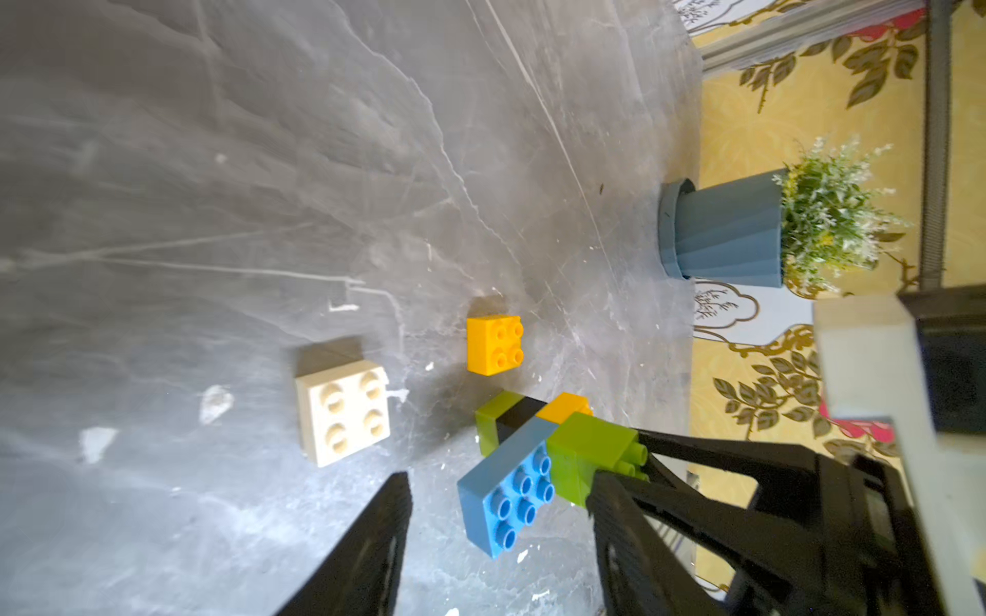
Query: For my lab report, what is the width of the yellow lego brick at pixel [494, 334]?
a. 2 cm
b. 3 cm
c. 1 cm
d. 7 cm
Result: b.
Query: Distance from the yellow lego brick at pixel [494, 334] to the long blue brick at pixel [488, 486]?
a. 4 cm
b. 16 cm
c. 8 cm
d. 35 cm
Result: c.
